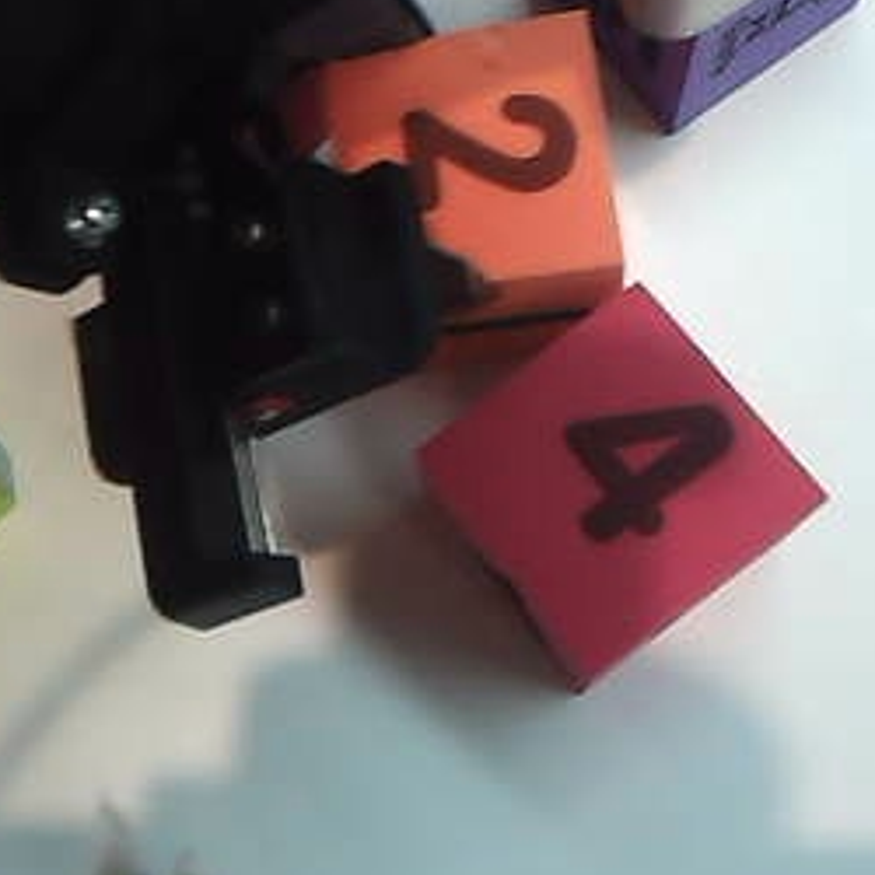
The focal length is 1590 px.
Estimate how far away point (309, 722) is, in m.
0.32
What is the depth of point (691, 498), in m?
0.27
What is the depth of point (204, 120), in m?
0.21
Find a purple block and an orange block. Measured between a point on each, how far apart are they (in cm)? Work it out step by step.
Purple block: at (694, 71), depth ≈ 31.6 cm
Orange block: at (491, 113), depth ≈ 29.3 cm
Difference across the image ≈ 4.4 cm
Depth difference = 31.6 - 29.3 = 2.3 cm
Total distance = √(difference across the image² + depth difference²) = √(4.4² + 2.3²) = 5.0 cm
